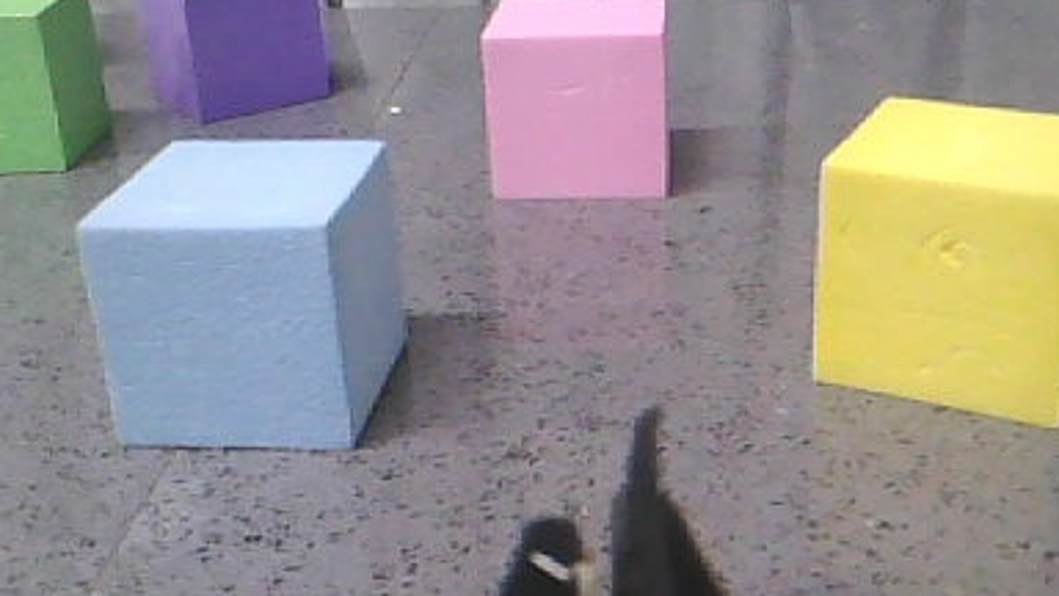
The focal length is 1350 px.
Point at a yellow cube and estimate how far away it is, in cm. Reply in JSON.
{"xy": [972, 257], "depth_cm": 31.9}
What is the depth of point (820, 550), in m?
0.284
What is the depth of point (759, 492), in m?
0.306
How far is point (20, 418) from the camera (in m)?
0.351
